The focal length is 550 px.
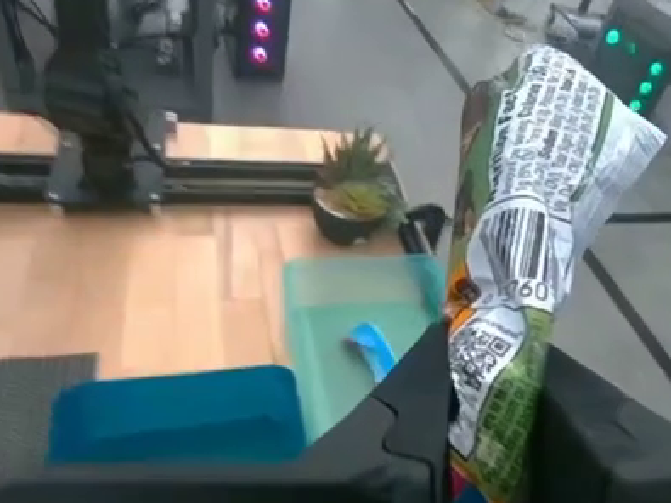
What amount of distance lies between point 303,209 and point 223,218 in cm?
10.6

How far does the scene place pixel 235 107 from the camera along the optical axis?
2536 mm

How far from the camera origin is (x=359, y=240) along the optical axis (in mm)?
706

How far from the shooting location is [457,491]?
0.082m

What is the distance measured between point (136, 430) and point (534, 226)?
1.627 feet

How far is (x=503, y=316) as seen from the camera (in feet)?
0.273

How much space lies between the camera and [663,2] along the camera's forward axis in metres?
3.189

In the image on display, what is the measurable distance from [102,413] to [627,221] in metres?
2.475

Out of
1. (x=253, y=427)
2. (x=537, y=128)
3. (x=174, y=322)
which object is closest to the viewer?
(x=537, y=128)

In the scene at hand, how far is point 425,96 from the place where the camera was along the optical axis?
2.956m

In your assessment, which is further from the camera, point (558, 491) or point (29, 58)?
point (29, 58)

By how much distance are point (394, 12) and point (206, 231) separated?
3.490 meters

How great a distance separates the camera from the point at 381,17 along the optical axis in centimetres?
364.2

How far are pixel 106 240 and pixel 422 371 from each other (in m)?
0.654

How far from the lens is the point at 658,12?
9.990 ft

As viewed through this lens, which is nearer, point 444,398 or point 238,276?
point 444,398

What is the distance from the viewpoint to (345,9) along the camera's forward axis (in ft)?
11.995

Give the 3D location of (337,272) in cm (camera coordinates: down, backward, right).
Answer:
(2.4, -61.5, 0.4)

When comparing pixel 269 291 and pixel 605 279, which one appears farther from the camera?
pixel 605 279

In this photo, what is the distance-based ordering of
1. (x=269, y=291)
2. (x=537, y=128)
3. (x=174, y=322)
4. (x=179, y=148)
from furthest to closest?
1. (x=179, y=148)
2. (x=269, y=291)
3. (x=174, y=322)
4. (x=537, y=128)

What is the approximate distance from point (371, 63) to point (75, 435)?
2947 mm

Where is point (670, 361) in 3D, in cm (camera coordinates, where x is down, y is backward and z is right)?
(38.8, -178.6, 118.2)

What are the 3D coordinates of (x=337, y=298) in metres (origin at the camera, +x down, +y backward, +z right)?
(0.054, -0.638, 0.004)
